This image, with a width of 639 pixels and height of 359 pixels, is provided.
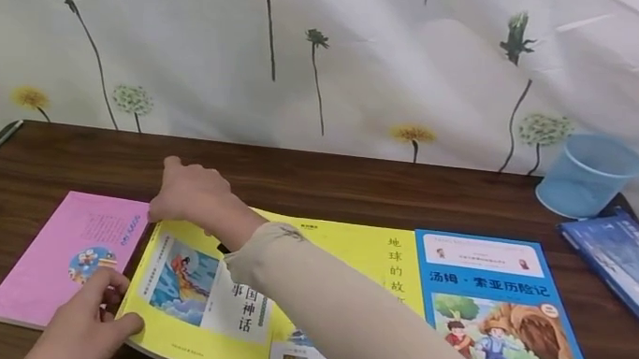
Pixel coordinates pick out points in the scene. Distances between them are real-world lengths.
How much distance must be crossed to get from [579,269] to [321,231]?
32.0 cm

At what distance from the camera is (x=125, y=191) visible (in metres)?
0.610

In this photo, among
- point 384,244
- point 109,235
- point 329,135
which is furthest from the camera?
point 329,135

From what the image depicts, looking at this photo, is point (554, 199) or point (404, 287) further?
point (554, 199)

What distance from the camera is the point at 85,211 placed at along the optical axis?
570 mm

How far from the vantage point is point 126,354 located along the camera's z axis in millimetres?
461

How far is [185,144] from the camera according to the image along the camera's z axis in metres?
0.731

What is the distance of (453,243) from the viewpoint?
0.625 metres

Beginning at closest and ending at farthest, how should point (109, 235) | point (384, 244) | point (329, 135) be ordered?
1. point (109, 235)
2. point (384, 244)
3. point (329, 135)

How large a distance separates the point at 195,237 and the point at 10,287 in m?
0.221

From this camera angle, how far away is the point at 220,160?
2.320ft

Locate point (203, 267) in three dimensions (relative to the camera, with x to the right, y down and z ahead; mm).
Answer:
(-133, 113, 510)

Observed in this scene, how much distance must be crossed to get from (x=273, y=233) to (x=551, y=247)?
0.435 m

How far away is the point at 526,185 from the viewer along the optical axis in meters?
0.748

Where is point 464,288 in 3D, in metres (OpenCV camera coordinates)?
(0.165, 0.141, 0.573)

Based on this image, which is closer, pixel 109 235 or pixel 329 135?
pixel 109 235

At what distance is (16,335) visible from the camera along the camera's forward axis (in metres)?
0.456

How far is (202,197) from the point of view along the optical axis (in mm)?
410

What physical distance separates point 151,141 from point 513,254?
556 millimetres

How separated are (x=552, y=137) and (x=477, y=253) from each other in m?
0.231

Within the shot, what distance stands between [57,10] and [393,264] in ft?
1.886

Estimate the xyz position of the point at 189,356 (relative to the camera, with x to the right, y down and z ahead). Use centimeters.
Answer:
(-12.8, 19.4, 43.7)
